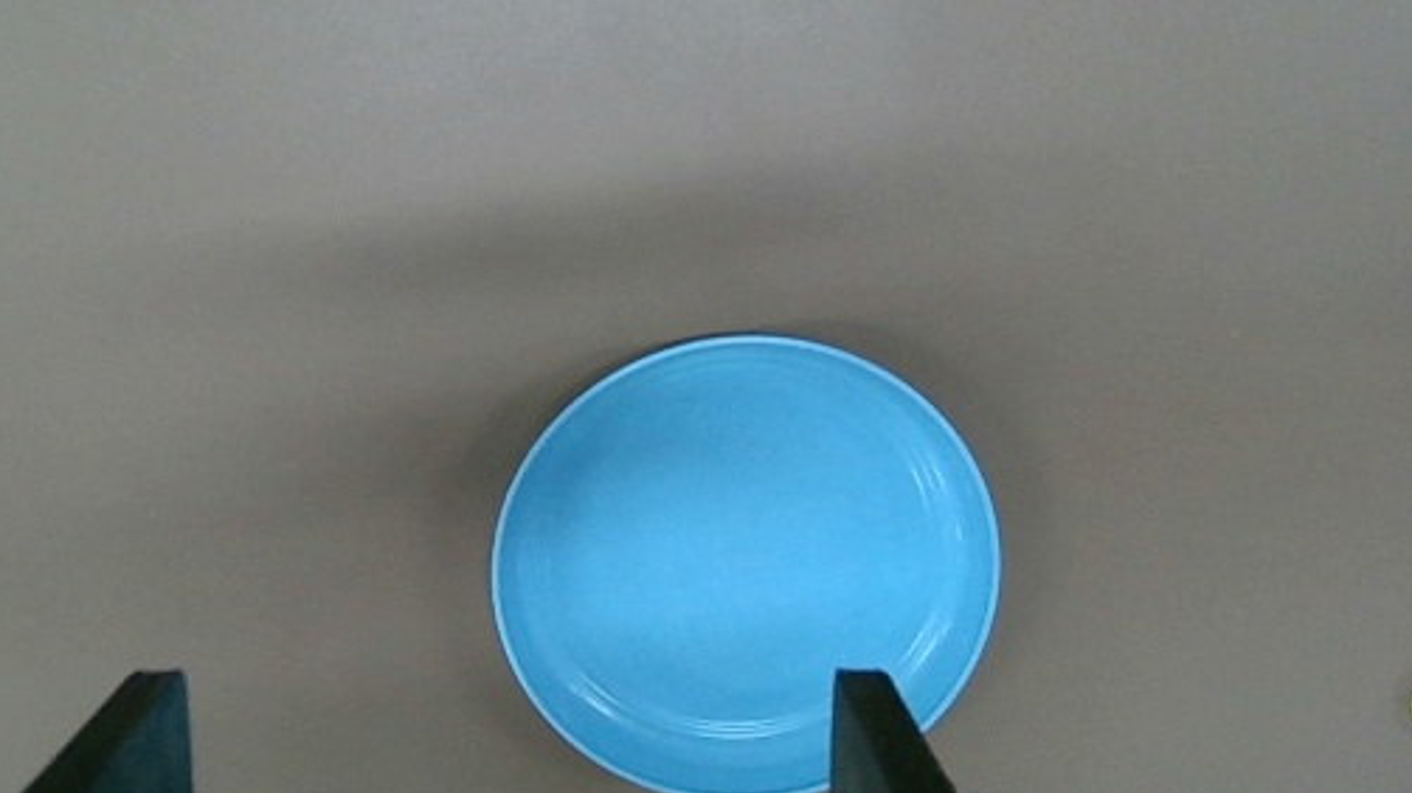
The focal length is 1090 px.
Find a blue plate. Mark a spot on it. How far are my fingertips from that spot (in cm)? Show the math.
Where the fingertips would meet: at (514, 694), depth ≈ 16.4 cm
Blue plate: at (752, 516), depth ≈ 43.7 cm
Forward = object depth - fingertip depth = 43.7 - 16.4 = 27.3 cm
Right of the fingertips ≈ 7.8 cm
Down from the fingertips ≈ 3.2 cm
Straight-line distance = √(forward² + right² + down²) = √(27.3² + 7.8² + 3.2²) = 28.6 cm
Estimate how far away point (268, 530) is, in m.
0.446
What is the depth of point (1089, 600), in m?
0.448
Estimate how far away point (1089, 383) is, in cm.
43.1
